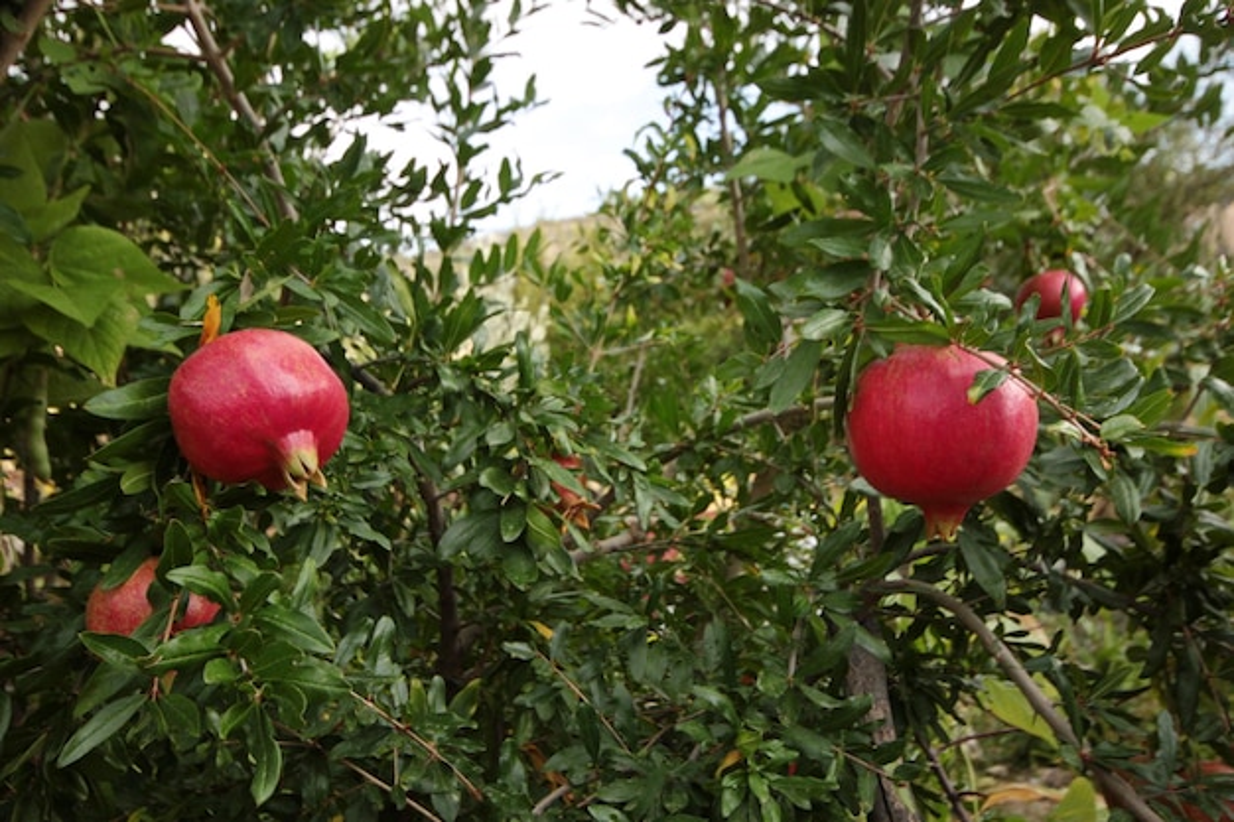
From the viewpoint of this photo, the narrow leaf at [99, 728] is 60.6 cm away.
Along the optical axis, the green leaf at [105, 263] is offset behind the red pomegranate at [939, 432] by 21.0 cm.
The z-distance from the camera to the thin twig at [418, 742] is 69.1 cm.
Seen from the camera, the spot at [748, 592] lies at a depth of 86.5 cm.
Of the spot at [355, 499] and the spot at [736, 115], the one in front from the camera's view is the spot at [355, 499].
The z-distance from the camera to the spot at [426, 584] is 87.5 cm.
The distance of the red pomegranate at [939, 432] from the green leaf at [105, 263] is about 52.7 cm.
